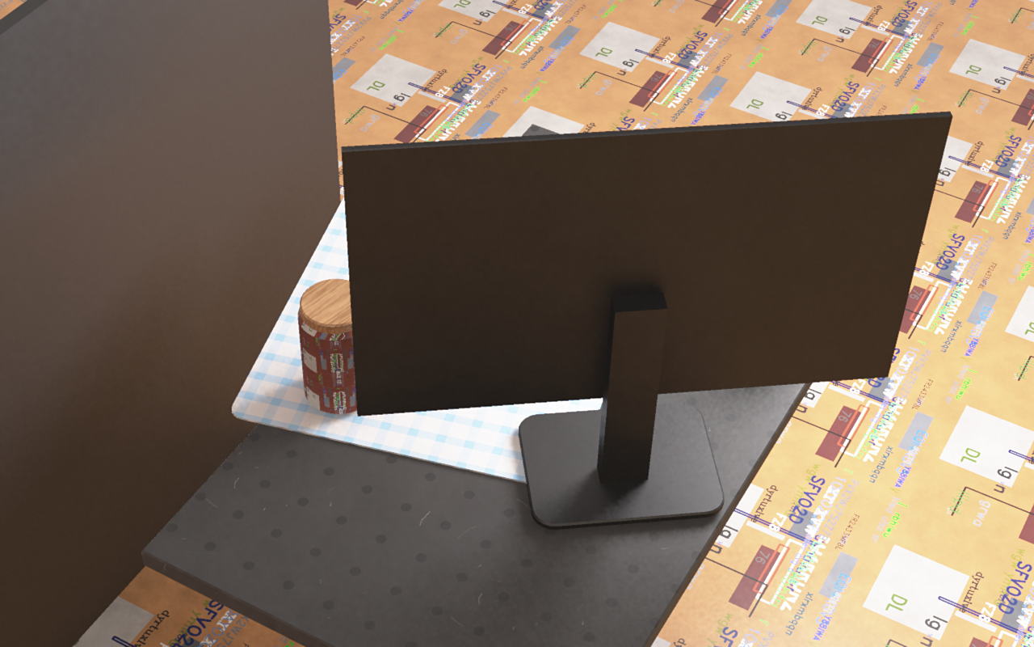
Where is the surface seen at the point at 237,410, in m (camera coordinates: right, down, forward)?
(-0.331, 0.103, 2.058)

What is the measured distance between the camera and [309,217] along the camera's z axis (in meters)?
2.732

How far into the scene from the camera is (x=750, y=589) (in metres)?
2.663

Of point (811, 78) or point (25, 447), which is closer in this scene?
point (25, 447)

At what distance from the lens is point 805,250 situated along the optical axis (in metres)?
1.796

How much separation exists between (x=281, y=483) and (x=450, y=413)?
0.218 metres

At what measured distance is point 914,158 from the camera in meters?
1.726

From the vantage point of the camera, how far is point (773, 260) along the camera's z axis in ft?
5.906

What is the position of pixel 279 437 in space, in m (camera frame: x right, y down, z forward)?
(-0.277, 0.132, 2.033)

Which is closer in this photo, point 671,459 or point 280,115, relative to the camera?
point 671,459

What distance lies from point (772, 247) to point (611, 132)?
0.237 m

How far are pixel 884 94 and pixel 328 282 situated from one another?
6.212ft

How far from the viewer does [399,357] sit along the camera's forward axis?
6.016 ft

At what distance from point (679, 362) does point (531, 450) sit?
225 millimetres

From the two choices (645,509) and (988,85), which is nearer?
(645,509)

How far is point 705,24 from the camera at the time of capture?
3.735 metres

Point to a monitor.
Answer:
[632,285]

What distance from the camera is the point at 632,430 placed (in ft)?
6.298
